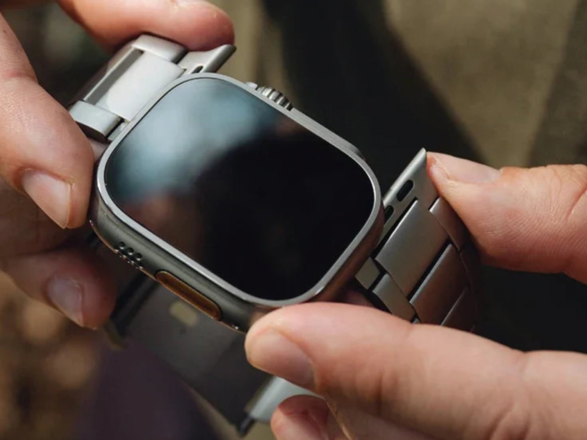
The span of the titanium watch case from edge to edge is 4.4cm.
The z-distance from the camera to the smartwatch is 21.0cm.
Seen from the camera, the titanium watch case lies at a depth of 20.5cm.
